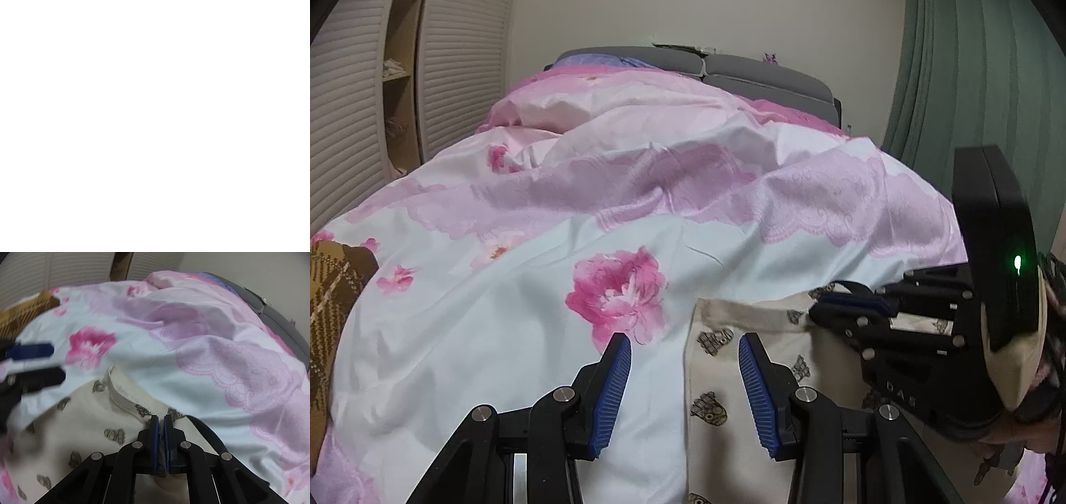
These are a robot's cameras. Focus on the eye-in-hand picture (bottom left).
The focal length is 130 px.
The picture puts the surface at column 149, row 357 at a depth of 161 millimetres.
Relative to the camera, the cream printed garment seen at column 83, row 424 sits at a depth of 122 millimetres.
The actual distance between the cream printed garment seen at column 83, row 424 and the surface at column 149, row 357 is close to 108 millimetres.
